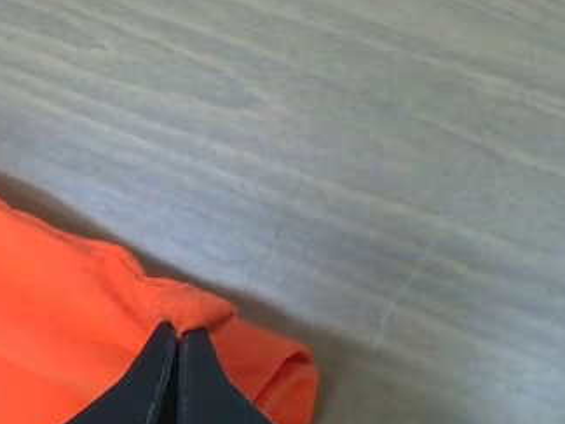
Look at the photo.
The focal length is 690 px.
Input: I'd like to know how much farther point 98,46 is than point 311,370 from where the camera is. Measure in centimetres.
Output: 5.1
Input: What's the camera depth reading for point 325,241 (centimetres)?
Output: 22.9
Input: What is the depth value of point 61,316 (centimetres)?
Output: 22.4
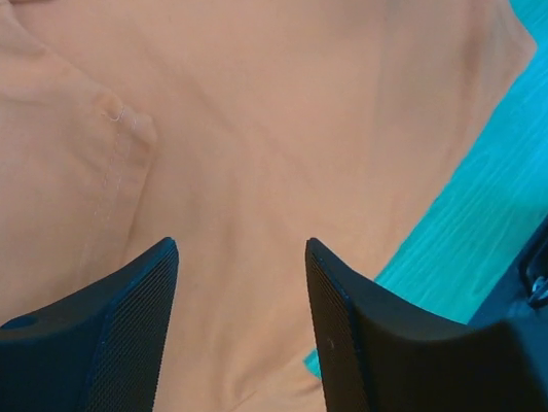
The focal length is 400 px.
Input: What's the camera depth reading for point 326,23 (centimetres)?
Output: 26.0
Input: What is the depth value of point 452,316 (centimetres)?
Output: 35.7
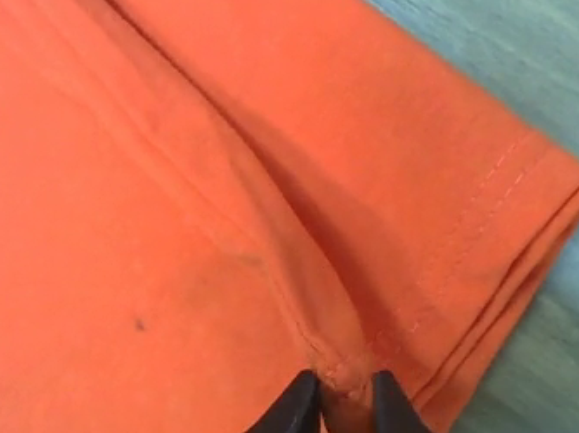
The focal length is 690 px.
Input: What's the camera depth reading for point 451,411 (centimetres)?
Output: 16.7
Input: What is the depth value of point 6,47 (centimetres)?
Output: 20.4
